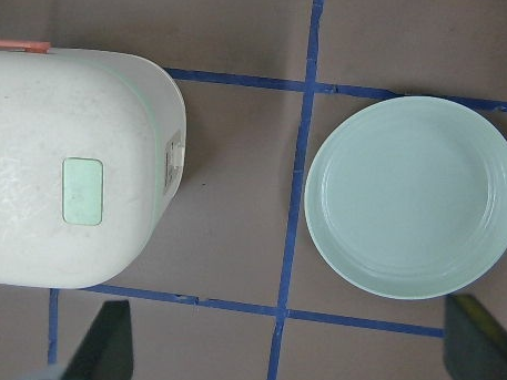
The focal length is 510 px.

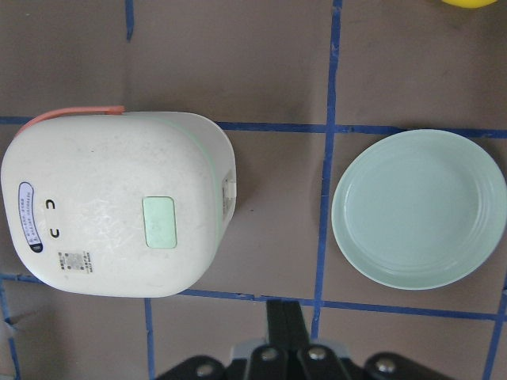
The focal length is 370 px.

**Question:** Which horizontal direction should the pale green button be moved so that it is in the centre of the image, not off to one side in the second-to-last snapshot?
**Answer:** right

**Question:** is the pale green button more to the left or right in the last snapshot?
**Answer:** left

